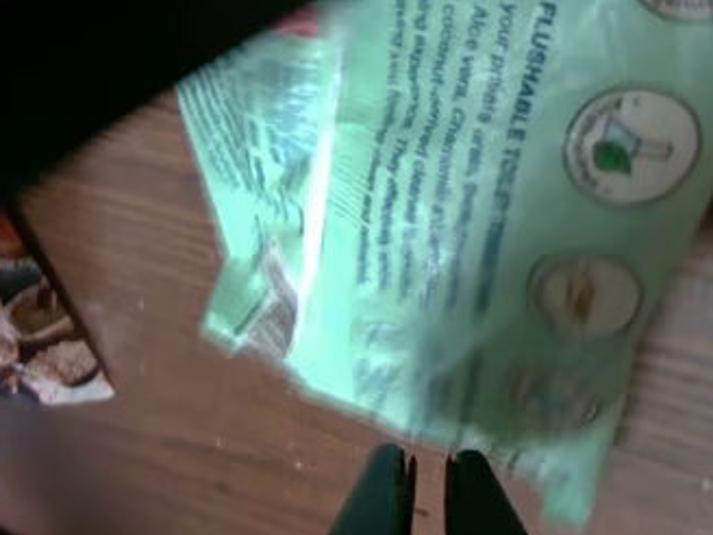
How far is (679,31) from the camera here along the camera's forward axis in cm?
6.2

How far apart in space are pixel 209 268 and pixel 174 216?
1.4 centimetres

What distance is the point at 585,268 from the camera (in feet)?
0.273

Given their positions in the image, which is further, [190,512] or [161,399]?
[190,512]

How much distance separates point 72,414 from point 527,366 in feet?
0.724

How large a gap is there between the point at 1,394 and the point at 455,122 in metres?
0.215

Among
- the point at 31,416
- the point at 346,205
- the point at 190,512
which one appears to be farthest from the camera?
the point at 31,416

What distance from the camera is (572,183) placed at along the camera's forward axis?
0.249 ft

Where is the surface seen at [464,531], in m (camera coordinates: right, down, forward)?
(0.011, 0.026, 0.071)

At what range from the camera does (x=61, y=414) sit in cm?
28.2

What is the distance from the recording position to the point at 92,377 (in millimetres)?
234

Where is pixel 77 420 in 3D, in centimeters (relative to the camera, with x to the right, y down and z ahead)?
(-10.1, 5.5, 27.7)

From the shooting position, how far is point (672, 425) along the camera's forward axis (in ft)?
0.360

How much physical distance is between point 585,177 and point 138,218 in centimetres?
12.2

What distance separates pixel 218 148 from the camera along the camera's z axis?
0.100 meters

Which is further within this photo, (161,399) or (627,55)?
(161,399)

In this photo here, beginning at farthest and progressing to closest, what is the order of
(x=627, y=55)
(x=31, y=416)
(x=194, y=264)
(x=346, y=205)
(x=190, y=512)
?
(x=31, y=416) > (x=190, y=512) > (x=194, y=264) > (x=346, y=205) > (x=627, y=55)

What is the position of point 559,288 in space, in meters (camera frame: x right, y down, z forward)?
(0.026, 0.003, 0.086)

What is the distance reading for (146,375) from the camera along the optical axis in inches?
8.54

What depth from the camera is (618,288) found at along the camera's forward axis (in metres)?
0.084

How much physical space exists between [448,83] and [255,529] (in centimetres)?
19.7

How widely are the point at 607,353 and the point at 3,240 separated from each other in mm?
170

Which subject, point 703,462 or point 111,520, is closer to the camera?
point 703,462
